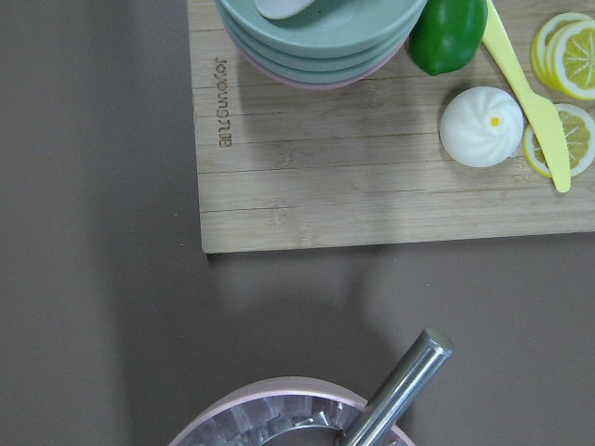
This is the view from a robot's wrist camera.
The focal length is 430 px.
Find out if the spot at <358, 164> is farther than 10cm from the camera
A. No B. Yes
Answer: B
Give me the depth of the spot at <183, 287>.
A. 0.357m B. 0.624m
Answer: A
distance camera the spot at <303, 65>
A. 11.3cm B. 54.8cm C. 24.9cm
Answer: C
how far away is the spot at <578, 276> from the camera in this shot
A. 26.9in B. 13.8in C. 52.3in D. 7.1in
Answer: B
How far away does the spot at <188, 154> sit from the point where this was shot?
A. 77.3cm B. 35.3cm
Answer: B
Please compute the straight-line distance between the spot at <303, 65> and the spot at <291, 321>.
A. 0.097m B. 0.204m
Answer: B
